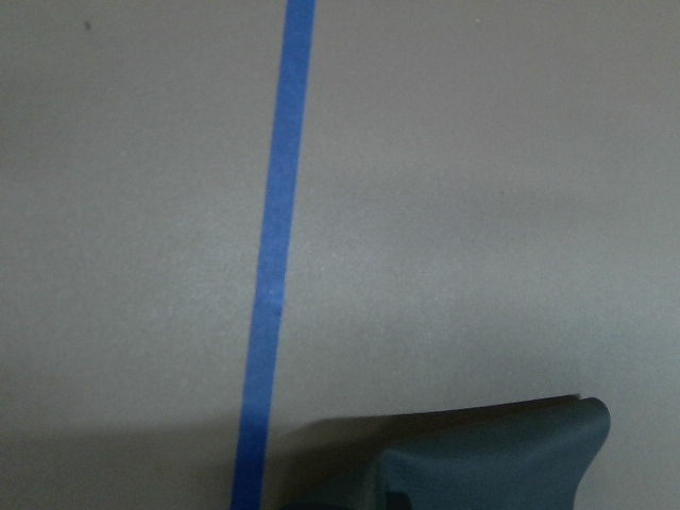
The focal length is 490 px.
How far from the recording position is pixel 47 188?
0.131 metres

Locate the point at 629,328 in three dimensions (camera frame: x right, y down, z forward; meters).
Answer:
(0.159, 0.042, 0.269)

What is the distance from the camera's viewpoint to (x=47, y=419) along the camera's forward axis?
133 millimetres

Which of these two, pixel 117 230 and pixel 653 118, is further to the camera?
pixel 653 118

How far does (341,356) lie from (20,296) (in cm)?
10.2

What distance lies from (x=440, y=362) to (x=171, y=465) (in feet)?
0.357

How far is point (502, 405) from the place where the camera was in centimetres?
22.1

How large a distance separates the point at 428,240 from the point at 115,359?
120 mm

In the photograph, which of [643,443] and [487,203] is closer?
[487,203]

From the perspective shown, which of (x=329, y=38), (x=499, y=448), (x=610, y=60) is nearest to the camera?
(x=329, y=38)

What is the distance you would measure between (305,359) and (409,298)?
0.161ft

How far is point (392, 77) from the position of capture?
186 millimetres

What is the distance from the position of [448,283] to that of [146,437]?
0.125 metres

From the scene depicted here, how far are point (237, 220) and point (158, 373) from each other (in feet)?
0.172

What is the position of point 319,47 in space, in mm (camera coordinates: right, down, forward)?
(-7, -71, 170)

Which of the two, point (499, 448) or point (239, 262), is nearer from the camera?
point (239, 262)

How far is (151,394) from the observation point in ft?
0.481

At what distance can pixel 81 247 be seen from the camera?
13.6cm

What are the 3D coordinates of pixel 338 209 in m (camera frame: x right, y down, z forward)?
(-0.001, -0.016, 0.176)

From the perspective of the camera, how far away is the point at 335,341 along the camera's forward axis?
177 millimetres

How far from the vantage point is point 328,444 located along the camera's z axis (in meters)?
0.177

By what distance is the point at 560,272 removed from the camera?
0.239 metres

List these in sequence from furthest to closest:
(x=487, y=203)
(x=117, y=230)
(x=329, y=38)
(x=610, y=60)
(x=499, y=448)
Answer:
(x=610, y=60), (x=487, y=203), (x=499, y=448), (x=329, y=38), (x=117, y=230)
